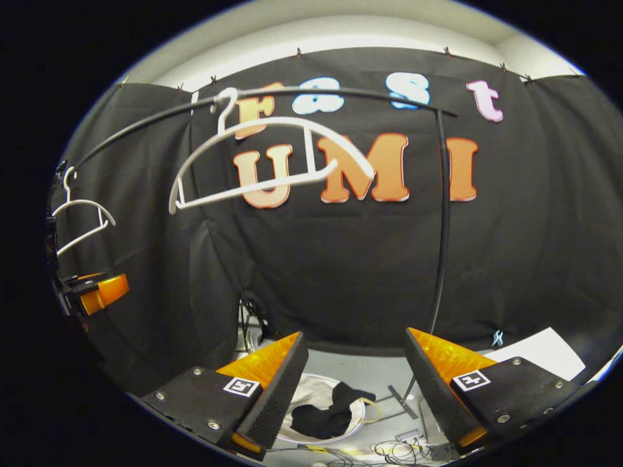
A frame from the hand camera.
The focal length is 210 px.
Q1. How much is the distance from the black rail located at (313, 91) to the surface at (349, 367)?
A1. 156.3 cm

Q2. How much is the distance from the surface at (463, 310) to the grey floor located at (379, 376)?
A2. 73.3 cm

Q3. How much is the distance from the surface at (302, 265) to the surface at (304, 165)?
A3. 54.9 cm

